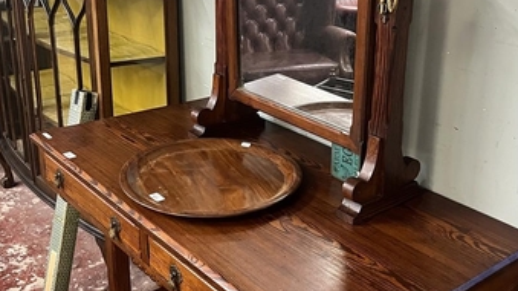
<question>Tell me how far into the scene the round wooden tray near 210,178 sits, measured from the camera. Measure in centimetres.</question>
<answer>The camera is 262 cm from the round wooden tray near 210,178.</answer>
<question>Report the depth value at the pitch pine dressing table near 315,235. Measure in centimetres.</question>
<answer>The camera is 239 cm from the pitch pine dressing table near 315,235.</answer>
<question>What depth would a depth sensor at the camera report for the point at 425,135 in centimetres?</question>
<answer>About 259 cm from the camera.</answer>
